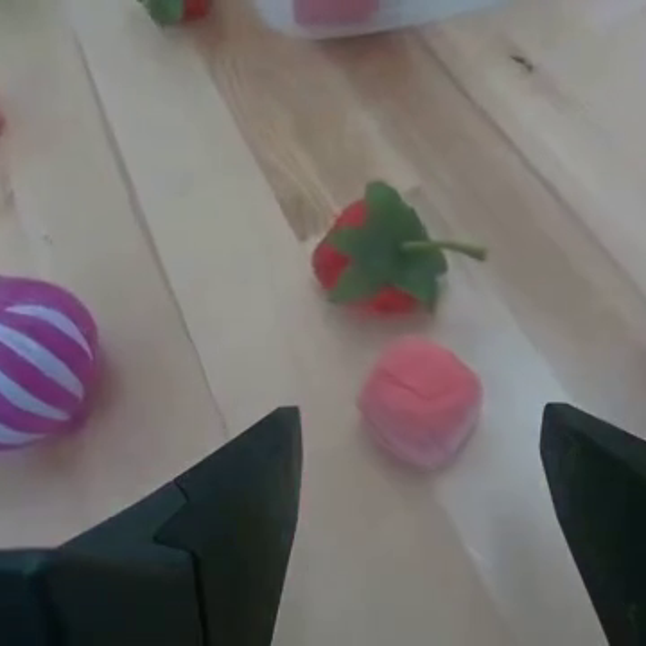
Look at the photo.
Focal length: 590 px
Input: Turn the image upside down: which of the pink cube at [420, 401] or the small red strawberry at [375, 261] would now appear lower?
Output: The small red strawberry.
Input: If the pink cube at [420, 401] were pushed a little toward the right edge of the frame, would it get farther from the centre?
Output: Yes.
